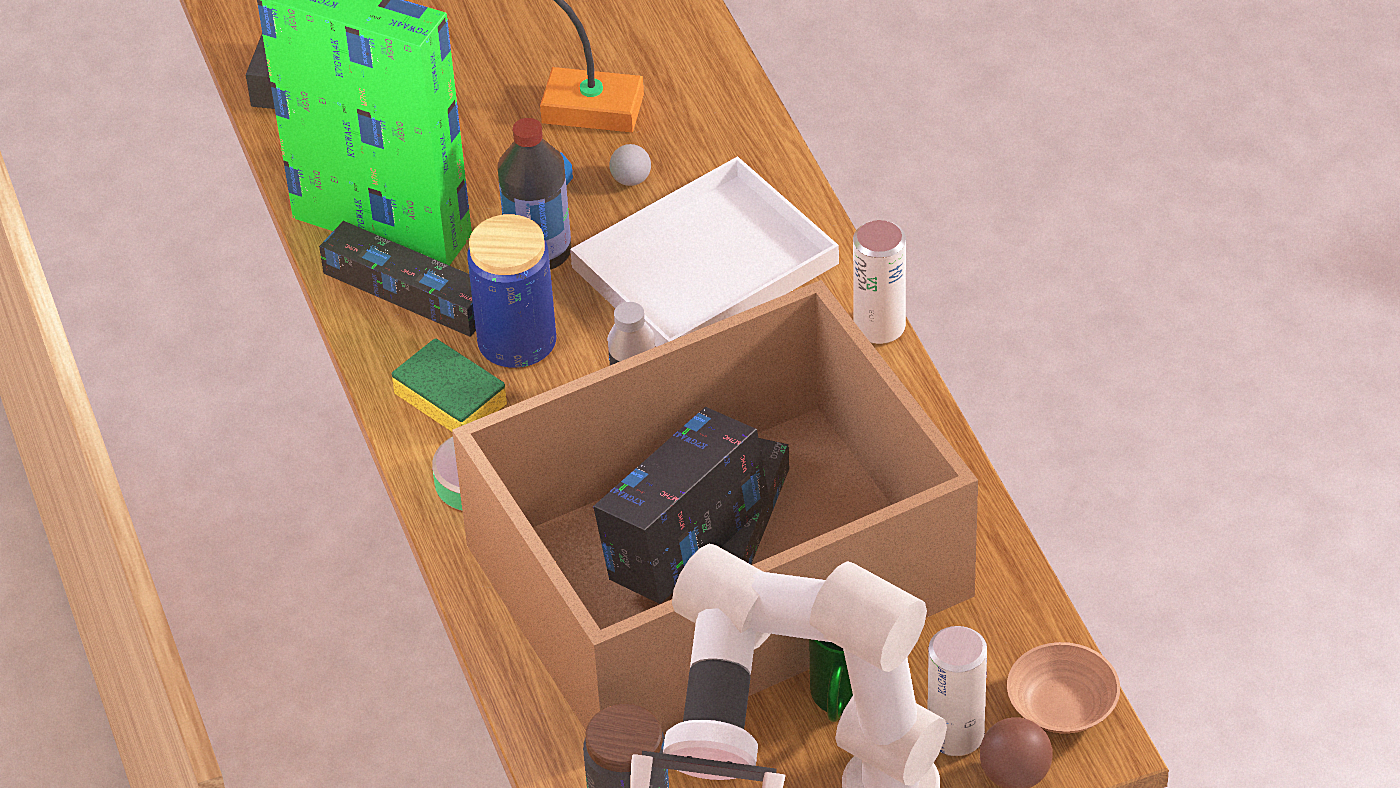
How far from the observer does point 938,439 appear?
11.272ft

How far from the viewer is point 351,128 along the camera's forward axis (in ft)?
12.335

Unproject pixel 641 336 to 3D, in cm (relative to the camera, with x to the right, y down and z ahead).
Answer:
(-5.8, -5.7, 363.9)

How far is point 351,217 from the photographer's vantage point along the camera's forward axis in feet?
12.677

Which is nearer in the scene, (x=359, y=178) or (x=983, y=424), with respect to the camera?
(x=359, y=178)

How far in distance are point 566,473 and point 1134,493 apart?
1142 millimetres

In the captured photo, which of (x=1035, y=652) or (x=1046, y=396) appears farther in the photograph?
(x=1046, y=396)

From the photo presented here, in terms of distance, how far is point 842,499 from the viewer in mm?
3610

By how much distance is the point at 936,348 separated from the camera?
15.340 ft

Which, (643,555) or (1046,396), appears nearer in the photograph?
(643,555)

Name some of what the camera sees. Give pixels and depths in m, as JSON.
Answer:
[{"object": "tray", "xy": [706, 252], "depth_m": 3.850}, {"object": "bottle", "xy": [536, 186], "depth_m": 3.754}]

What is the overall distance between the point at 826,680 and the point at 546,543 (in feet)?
1.139

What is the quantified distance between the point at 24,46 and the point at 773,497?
193.8 centimetres

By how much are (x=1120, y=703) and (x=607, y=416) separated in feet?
1.853

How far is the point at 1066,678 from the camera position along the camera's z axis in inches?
135.72

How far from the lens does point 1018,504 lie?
4.493m

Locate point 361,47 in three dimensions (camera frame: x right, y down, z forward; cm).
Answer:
(-33.9, -34.7, 366.2)

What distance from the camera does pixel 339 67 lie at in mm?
3700
